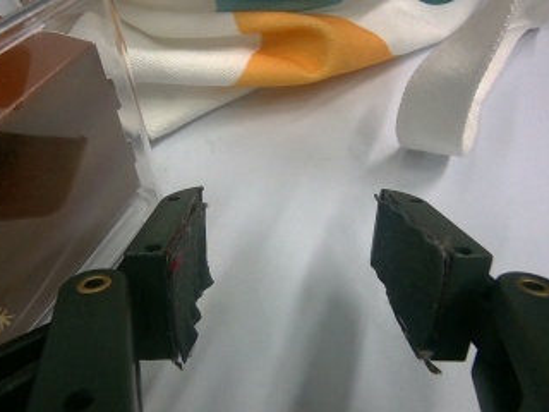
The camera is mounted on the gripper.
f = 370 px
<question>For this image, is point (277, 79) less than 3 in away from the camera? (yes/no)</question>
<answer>no</answer>
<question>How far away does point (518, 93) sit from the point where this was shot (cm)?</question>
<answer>Around 19.2 cm.</answer>
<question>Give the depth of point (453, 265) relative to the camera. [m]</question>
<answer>It's 0.069 m away.</answer>
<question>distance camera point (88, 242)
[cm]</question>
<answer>10.9 cm or so.</answer>
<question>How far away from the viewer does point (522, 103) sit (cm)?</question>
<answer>That's 18.8 cm.</answer>
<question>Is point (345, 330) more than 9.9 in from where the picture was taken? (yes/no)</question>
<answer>no</answer>
